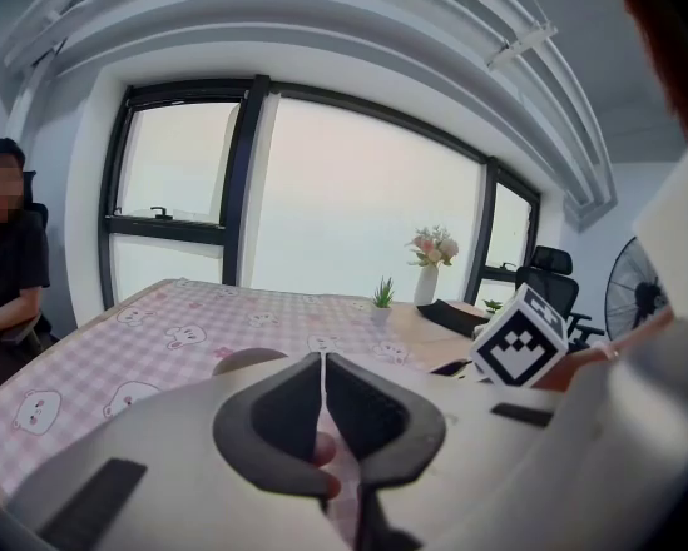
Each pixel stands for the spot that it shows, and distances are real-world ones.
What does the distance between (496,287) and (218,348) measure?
2.037 m

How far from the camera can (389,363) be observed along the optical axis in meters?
0.383

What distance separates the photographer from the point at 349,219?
41.96 inches

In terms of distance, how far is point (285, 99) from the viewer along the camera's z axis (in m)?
0.785

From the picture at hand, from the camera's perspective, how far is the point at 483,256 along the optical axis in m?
1.310

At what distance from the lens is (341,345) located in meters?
0.425

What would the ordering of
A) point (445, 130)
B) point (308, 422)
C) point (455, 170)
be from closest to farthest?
point (308, 422)
point (445, 130)
point (455, 170)

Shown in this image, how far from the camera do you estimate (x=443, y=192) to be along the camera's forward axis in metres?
1.179

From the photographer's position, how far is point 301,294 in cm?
68.7

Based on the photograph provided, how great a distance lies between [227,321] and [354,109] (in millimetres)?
1235

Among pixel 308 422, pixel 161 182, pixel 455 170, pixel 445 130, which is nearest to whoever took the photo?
pixel 308 422

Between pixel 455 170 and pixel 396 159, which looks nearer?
pixel 396 159

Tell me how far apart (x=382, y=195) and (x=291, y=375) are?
115.8 centimetres

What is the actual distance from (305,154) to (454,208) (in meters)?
1.082

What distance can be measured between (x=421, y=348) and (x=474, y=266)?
123.8 cm

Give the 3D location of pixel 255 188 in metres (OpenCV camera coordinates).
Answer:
(-0.474, -0.468, 0.885)

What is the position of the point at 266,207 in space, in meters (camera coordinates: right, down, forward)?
(-0.423, -0.374, 0.939)

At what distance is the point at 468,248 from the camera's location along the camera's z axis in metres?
1.361

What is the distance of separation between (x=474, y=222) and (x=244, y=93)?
175.4 centimetres

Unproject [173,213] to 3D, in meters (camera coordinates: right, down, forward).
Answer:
(-0.979, -0.347, 0.805)

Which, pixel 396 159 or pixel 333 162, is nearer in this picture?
pixel 333 162

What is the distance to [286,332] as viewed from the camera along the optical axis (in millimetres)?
427

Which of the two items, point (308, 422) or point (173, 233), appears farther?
point (173, 233)
